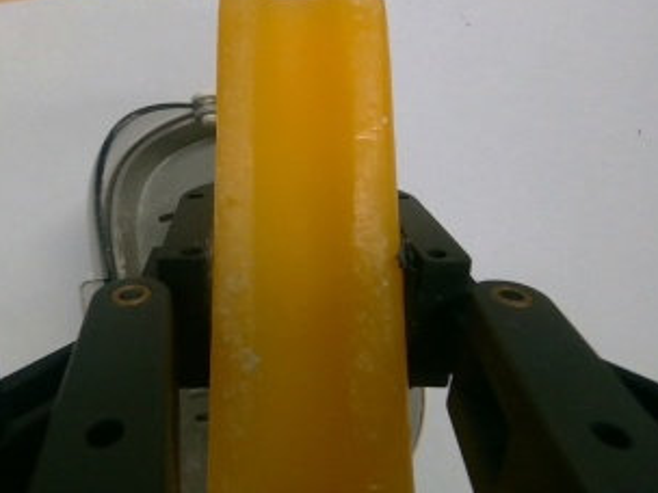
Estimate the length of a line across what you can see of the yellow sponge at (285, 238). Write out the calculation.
Physical size ≈ 3.2 cm
Endpoints: (215, 238), (399, 238)
Size in the image = 399 − 215 = 184 px
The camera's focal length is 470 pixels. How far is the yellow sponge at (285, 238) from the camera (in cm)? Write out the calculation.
Distance from the camera = focal length × physical size ÷ size in the image = 470 × 3.2 ÷ 184 = 8.2 cm
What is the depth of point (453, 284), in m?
0.080
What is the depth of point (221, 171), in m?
0.084
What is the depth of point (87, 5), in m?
0.197
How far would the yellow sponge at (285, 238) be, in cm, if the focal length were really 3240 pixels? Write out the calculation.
Distance from the camera = focal length × physical size ÷ size in the image = 3240 × 3.2 ÷ 184 = 56.3 cm
